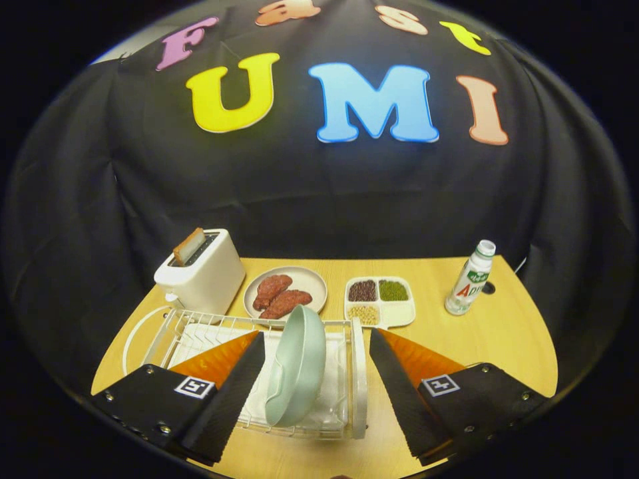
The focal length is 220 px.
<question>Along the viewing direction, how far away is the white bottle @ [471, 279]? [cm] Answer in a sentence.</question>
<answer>The distance from the camera to the white bottle @ [471, 279] is 33.2 centimetres.</answer>
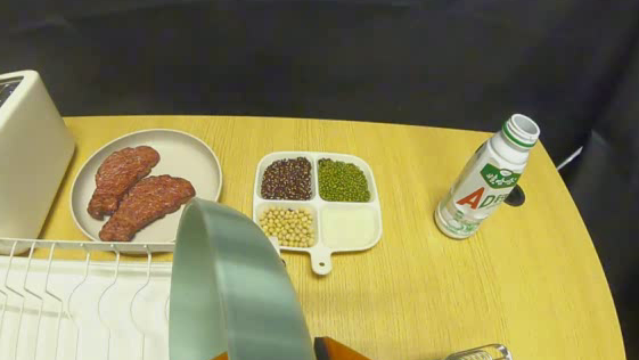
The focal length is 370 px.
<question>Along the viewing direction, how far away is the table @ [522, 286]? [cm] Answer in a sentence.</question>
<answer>The distance from the camera to the table @ [522, 286] is 41.9 centimetres.</answer>
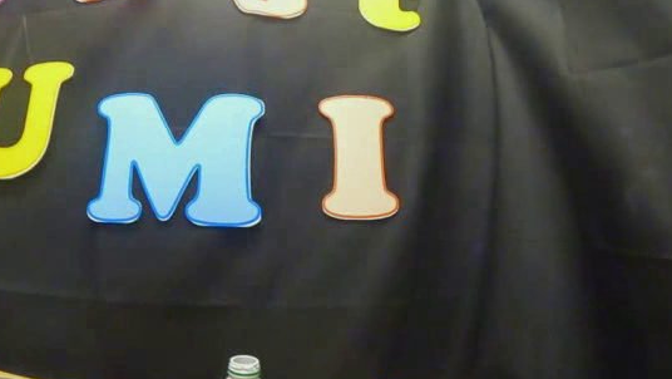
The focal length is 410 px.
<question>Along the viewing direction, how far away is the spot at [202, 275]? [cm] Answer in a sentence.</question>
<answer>The distance from the camera to the spot at [202, 275] is 73.7 centimetres.</answer>
